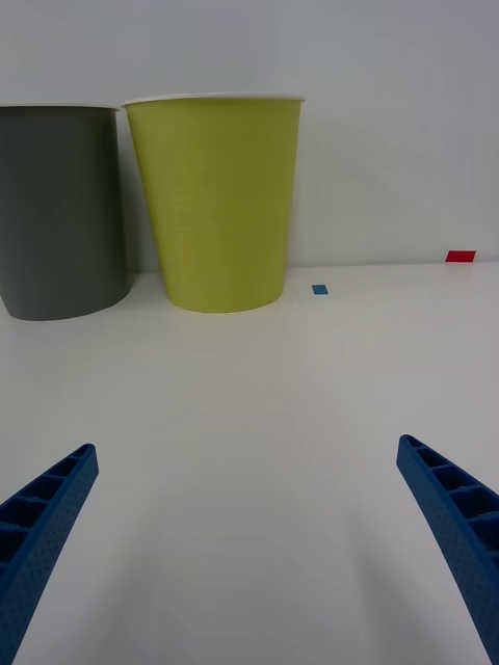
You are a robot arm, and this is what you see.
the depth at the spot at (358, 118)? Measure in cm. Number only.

56.6

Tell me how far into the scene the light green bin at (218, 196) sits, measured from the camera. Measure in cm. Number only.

43.3

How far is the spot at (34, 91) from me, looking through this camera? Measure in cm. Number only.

54.1

